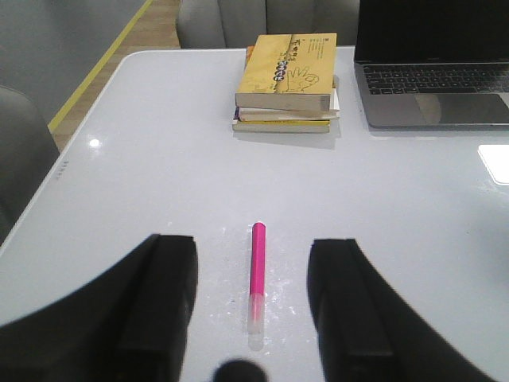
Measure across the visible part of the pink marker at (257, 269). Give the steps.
Actual span ~ 12.6 cm
Edge pixels: (255, 334), (260, 222)
Span in the image = sqrt((260 - 255)**2 + (334 - 222)**2) = 112 px
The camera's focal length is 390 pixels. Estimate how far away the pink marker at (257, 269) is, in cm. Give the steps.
Depth = focal length * actual span / span in the image = 390 * 12.6 / 112 = 43.9 cm
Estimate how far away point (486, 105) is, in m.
0.631
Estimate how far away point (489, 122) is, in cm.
59.8
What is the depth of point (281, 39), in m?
0.723
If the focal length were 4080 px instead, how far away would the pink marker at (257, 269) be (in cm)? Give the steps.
Depth = focal length * actual span / span in the image = 4080 * 12.6 / 112 = 459.0 cm
